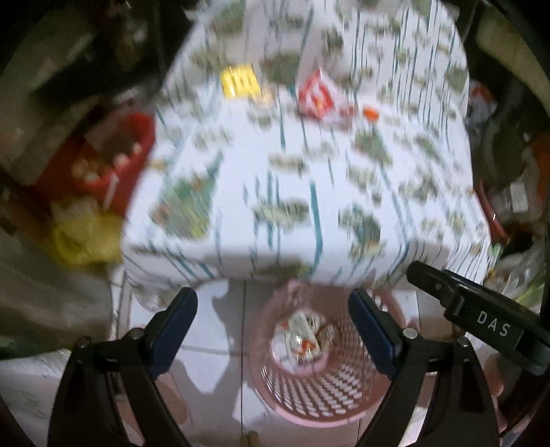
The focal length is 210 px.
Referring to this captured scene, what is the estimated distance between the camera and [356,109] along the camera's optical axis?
0.31 meters

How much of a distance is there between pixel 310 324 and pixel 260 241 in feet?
1.09

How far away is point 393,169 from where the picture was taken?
24.4 cm

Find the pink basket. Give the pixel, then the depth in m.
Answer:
(311, 389), 0.319 m

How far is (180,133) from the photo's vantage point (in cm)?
23.4

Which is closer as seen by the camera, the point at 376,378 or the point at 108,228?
the point at 376,378

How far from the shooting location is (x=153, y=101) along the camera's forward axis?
1.371ft

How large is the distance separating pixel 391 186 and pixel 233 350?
0.44 m

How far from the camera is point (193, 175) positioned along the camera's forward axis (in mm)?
204

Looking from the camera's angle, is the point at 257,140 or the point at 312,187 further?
the point at 257,140

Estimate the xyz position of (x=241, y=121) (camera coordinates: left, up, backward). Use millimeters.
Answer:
(43, 149, -253)

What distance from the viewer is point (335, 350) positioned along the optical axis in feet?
1.35

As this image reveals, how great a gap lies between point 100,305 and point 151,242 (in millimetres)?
346

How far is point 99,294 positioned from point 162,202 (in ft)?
1.17

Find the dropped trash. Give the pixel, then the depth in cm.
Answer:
(303, 335), 41.3 cm

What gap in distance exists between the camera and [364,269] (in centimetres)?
20.5

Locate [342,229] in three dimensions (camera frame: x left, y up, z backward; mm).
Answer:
(-65, 2, -192)

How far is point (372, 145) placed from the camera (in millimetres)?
262

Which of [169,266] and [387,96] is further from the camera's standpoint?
[387,96]
